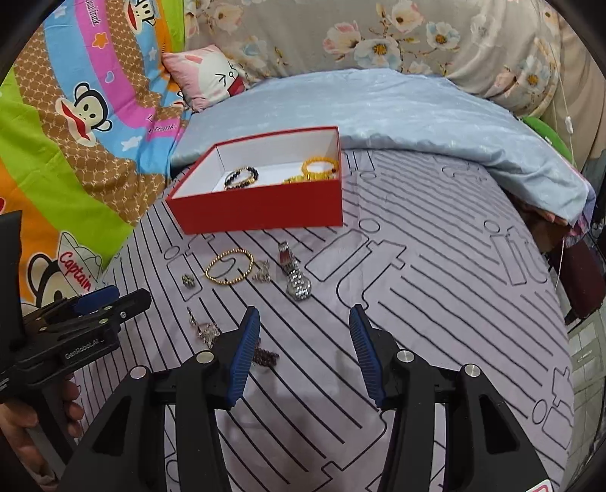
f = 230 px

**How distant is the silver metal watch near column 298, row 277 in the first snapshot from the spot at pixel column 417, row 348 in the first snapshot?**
0.132m

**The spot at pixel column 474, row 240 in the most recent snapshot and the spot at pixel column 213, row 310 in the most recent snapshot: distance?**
0.311m

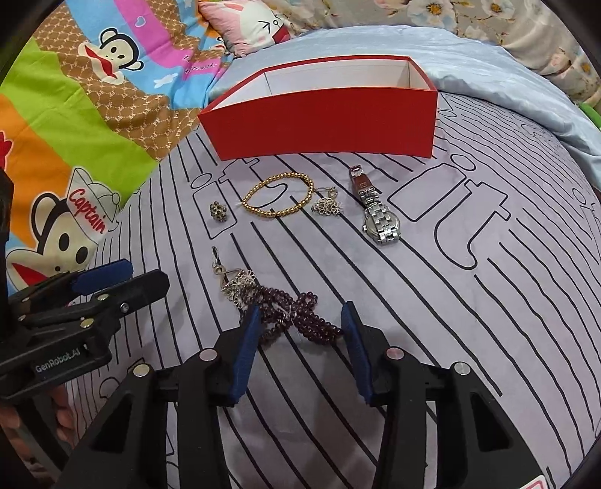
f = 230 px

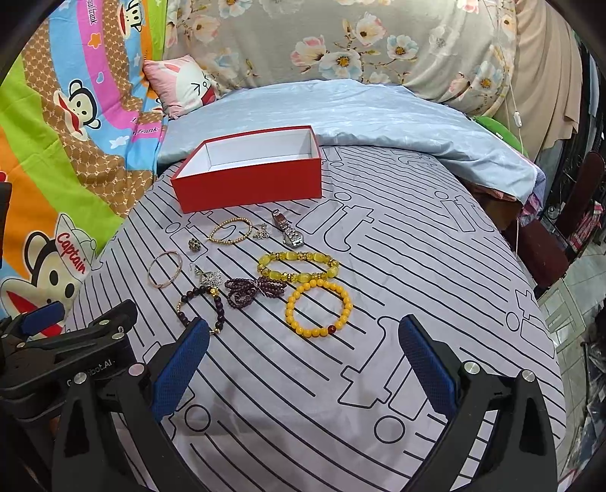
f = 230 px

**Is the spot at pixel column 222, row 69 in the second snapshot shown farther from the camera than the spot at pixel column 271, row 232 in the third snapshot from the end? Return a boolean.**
True

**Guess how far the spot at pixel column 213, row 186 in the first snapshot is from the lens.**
0.388m

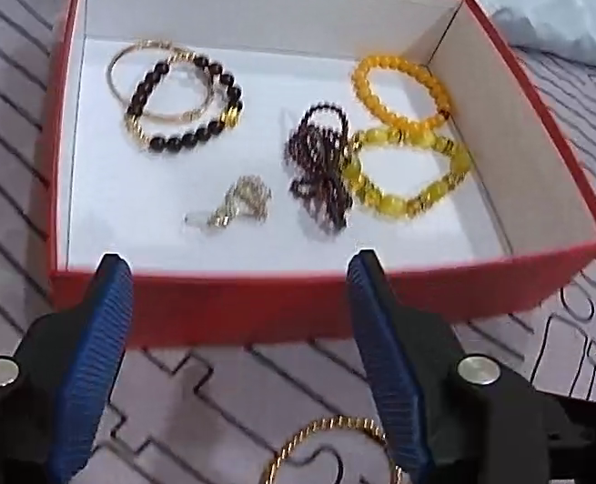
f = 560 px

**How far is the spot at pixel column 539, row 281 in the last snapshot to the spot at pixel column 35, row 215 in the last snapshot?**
0.218m

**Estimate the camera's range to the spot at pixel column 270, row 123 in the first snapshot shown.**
0.483m

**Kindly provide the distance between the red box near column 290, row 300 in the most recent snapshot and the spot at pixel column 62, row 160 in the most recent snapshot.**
0.089m

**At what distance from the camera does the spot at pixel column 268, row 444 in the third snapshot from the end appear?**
0.092m

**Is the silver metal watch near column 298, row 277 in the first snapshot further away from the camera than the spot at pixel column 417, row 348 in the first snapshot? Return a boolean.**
True

